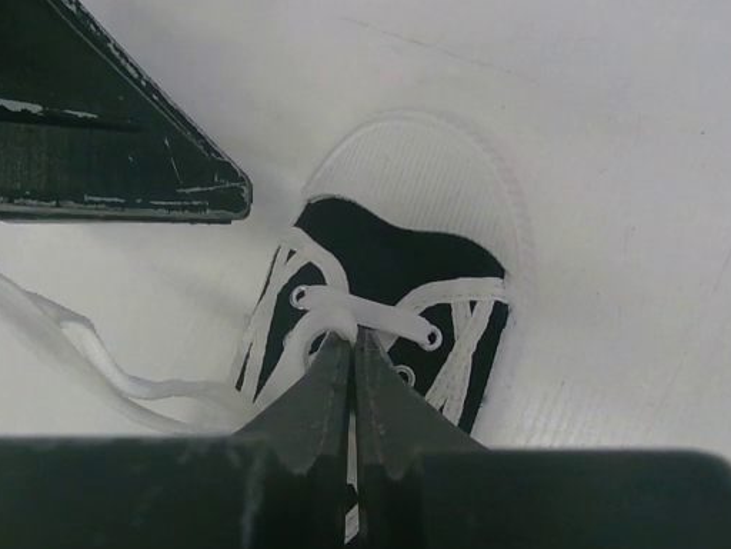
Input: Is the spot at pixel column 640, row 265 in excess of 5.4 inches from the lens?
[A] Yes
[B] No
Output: A
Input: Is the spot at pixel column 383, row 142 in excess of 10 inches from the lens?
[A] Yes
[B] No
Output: B
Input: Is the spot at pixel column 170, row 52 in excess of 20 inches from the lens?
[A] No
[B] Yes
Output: A
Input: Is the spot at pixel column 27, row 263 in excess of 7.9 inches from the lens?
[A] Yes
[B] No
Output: A
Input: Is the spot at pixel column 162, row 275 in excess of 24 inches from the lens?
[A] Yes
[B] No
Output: B
